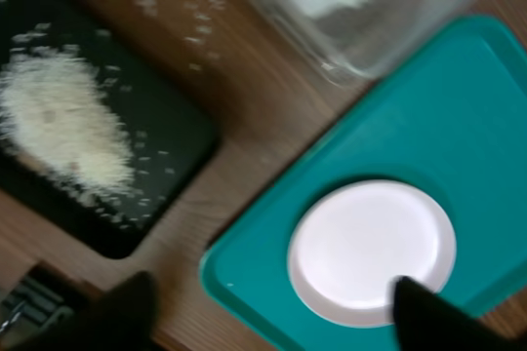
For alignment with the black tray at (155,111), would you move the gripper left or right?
left
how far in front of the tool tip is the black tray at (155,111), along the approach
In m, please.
0.244m
